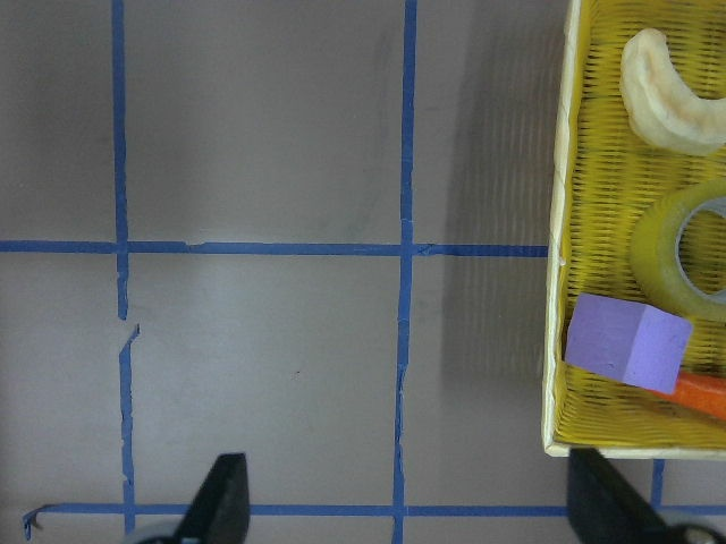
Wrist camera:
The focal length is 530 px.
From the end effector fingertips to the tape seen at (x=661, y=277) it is 13 in.
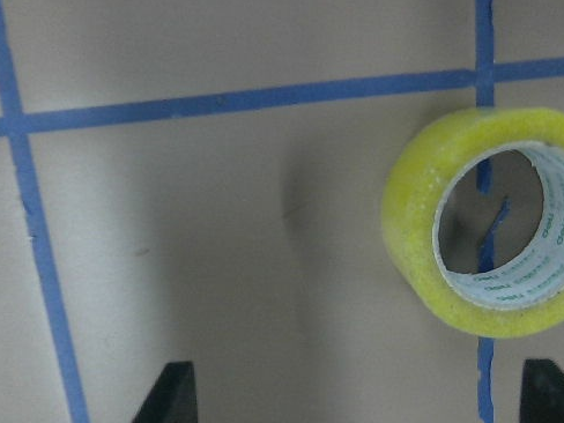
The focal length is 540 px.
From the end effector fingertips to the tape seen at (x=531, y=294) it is 6 in.
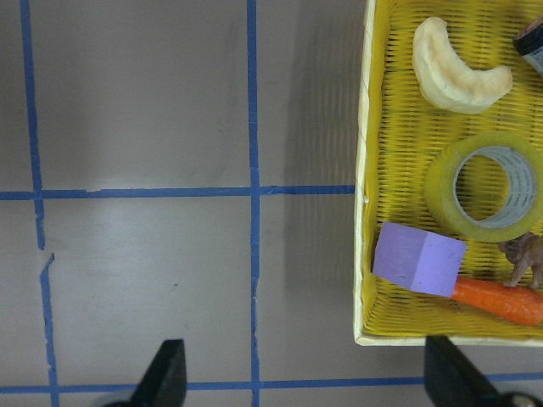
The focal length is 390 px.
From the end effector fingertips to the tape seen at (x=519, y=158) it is 14 in.
